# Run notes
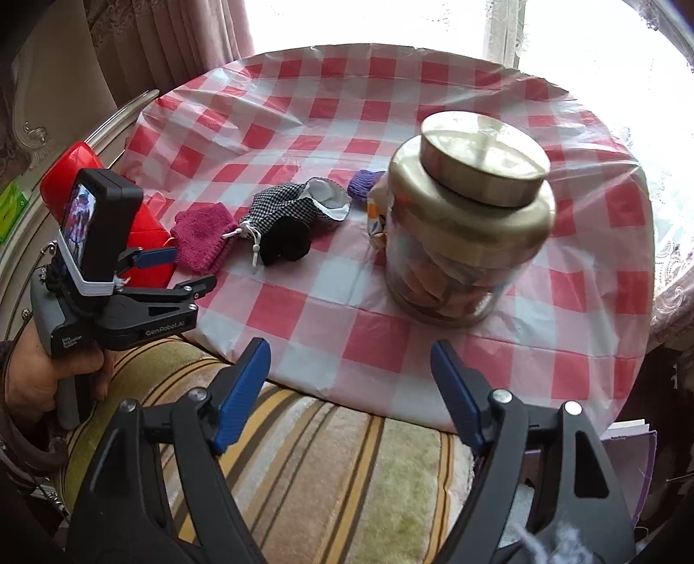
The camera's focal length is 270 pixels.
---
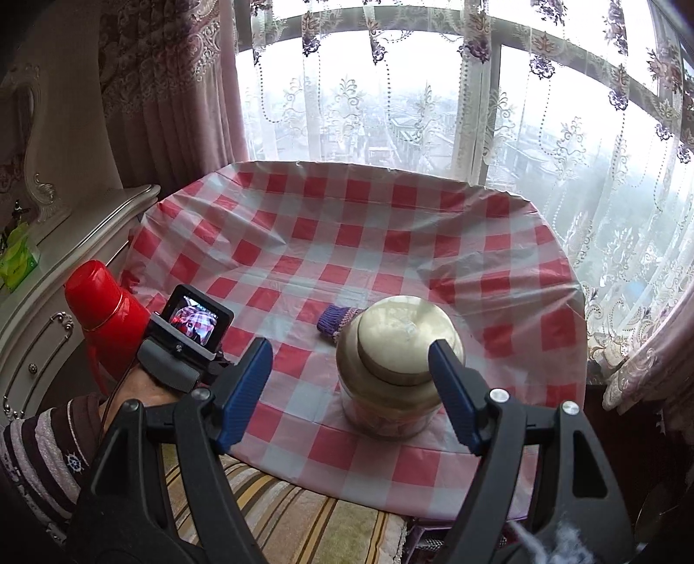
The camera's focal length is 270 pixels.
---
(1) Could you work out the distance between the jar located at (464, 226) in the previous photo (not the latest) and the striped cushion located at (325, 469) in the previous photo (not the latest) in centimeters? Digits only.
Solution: 17.9
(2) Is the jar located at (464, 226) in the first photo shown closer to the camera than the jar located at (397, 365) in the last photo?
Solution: yes
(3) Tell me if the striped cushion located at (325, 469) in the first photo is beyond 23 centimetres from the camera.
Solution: no
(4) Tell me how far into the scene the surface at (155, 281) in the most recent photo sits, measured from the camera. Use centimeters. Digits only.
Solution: 47.7
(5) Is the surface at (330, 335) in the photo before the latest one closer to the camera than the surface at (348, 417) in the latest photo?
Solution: yes
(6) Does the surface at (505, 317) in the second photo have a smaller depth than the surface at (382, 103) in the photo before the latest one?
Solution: yes
